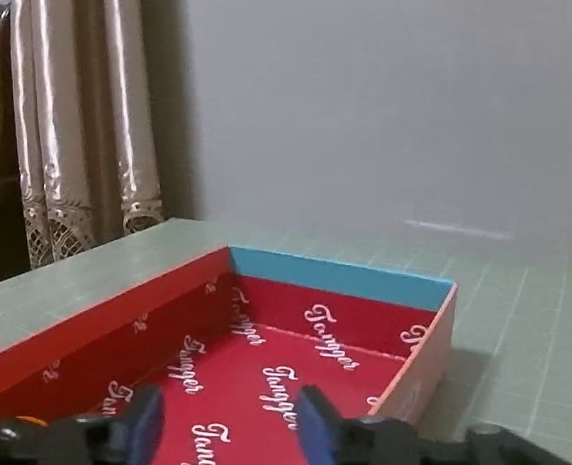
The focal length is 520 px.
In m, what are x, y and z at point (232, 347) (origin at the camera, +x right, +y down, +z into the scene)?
(-0.036, 0.078, 0.353)

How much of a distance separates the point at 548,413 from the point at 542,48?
37.6cm

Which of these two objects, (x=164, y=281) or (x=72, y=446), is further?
(x=164, y=281)

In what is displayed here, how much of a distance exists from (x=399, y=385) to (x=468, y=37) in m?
0.438

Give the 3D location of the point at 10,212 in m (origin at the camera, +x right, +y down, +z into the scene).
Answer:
(-0.450, -0.039, 0.787)

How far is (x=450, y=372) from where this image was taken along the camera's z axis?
0.322 m

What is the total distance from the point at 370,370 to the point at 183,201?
542 mm

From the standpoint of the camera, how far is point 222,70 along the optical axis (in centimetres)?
71.1

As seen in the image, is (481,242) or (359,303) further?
(481,242)

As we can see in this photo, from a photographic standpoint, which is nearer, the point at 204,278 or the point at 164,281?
the point at 164,281

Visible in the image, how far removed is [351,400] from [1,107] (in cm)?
79.3

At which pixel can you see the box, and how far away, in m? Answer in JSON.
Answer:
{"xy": [101, 351], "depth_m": 0.285}

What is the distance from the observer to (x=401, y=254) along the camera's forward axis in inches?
21.79

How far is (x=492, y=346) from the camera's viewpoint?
1.143ft

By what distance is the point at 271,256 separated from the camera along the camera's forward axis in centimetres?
37.0

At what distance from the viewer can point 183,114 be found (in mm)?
766

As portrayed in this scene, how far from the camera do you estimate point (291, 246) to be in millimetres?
595

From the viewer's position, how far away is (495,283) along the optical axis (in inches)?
18.01
